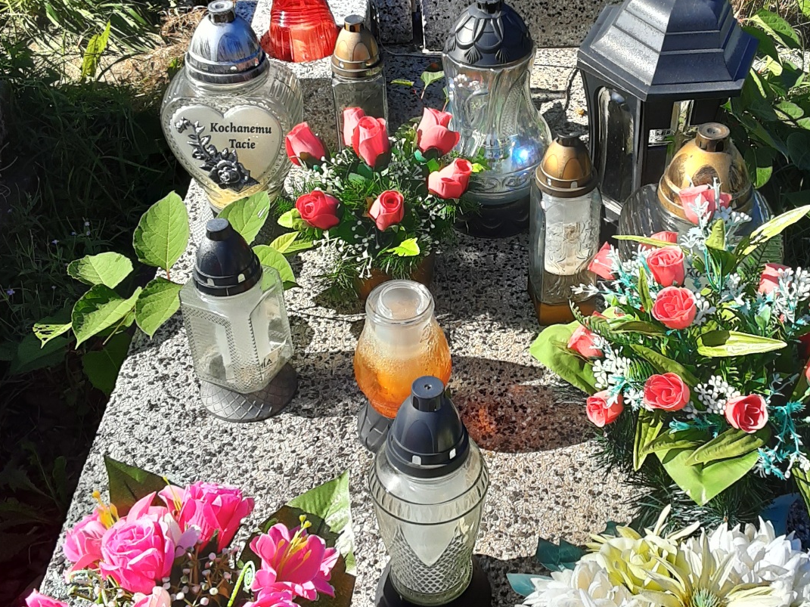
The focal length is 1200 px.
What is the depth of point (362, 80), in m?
1.733
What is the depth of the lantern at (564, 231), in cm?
150.2
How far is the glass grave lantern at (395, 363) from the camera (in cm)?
136.6
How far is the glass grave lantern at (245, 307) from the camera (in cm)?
140.9
